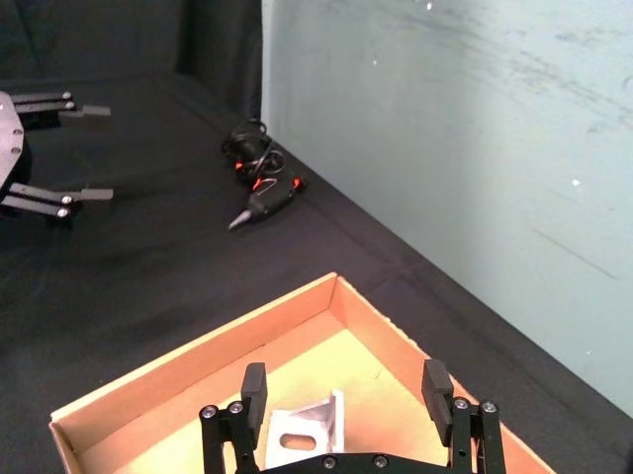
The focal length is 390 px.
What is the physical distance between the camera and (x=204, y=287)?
0.328m

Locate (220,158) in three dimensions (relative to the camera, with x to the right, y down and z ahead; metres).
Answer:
(-0.120, -0.100, 0.490)

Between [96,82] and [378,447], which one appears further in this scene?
[96,82]

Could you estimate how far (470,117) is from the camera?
60.4 cm

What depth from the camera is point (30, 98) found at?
0.894 ft

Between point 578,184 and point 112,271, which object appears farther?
point 578,184

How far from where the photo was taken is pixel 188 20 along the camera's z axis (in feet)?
2.465

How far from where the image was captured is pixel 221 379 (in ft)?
0.872

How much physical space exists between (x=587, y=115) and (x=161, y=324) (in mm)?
540

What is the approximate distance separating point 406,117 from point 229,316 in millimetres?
533

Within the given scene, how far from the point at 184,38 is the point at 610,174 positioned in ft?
2.451

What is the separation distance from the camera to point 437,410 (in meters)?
0.143

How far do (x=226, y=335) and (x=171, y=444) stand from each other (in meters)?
0.070

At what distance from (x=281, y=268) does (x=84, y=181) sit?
23.6 cm

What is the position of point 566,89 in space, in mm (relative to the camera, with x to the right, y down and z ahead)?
(319, -190, 491)

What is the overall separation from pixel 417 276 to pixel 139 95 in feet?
1.650

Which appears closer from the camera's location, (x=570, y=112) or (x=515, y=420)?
(x=515, y=420)

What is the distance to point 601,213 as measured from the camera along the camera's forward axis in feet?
1.648

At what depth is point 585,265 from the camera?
0.538 meters

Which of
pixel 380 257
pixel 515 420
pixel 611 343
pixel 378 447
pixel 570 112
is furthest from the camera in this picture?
pixel 611 343

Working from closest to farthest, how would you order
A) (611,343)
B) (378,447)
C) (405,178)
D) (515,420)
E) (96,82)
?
1. (378,447)
2. (515,420)
3. (611,343)
4. (96,82)
5. (405,178)

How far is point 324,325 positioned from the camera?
0.316 metres

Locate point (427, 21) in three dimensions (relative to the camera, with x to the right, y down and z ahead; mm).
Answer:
(177, -344, 611)
